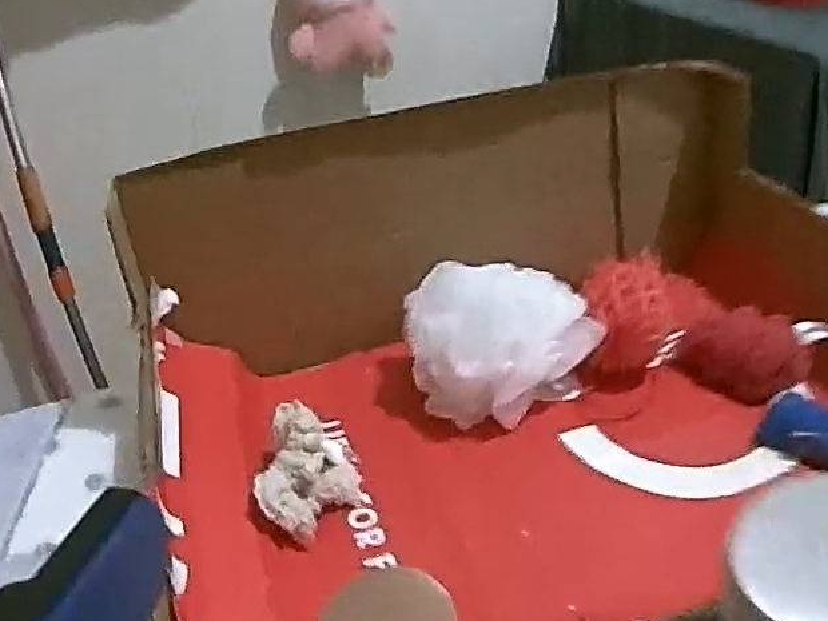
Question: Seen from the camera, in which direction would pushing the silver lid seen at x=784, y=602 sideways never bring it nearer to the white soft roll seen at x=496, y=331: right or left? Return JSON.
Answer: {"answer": "right"}

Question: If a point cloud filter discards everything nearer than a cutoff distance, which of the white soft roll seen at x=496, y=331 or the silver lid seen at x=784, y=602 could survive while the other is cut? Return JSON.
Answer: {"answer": "the white soft roll"}

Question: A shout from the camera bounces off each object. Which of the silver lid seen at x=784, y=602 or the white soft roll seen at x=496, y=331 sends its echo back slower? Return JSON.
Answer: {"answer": "the white soft roll"}

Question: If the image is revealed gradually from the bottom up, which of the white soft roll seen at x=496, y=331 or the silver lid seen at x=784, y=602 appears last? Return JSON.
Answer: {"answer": "the white soft roll"}

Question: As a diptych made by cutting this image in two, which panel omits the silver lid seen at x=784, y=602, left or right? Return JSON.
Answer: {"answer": "left"}

